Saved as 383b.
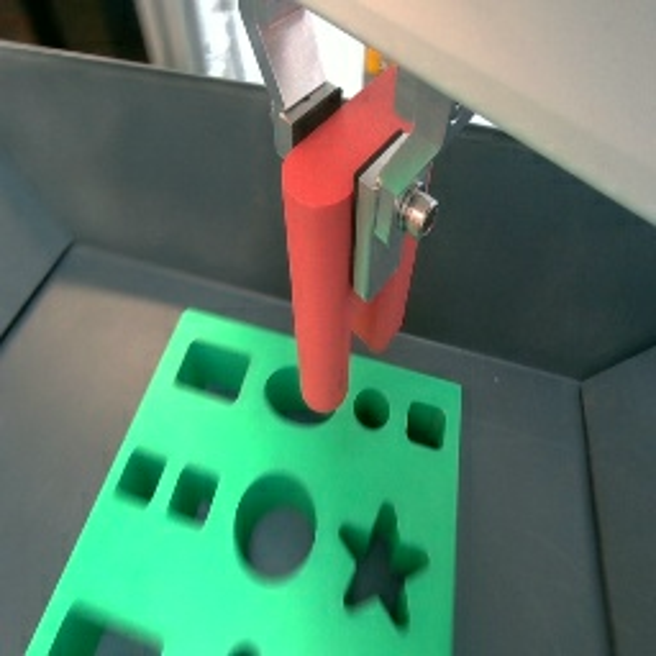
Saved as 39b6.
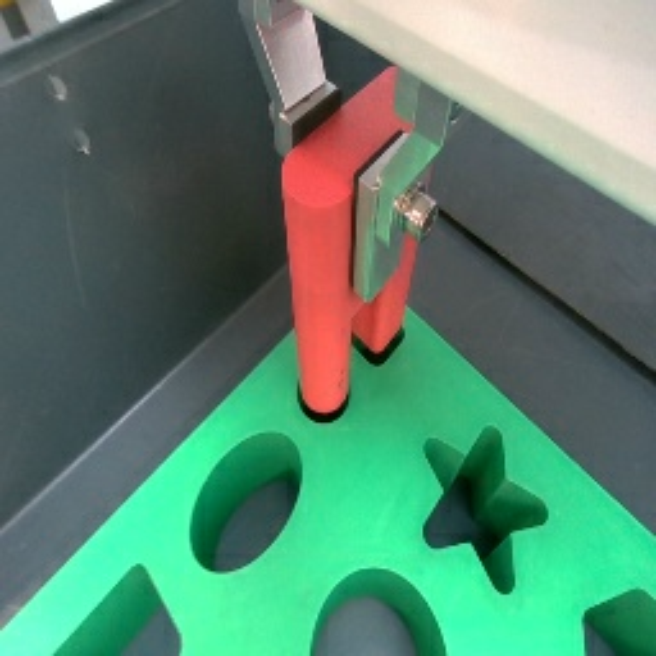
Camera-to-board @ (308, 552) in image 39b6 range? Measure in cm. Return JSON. {"value_cm": 16.8}
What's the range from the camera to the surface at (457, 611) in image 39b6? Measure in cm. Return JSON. {"value_cm": 15.7}
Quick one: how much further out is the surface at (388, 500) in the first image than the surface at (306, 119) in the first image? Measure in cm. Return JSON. {"value_cm": 13.4}
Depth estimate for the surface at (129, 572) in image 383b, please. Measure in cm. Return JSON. {"value_cm": 23.9}
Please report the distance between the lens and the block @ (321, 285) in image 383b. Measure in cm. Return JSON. {"value_cm": 13.4}
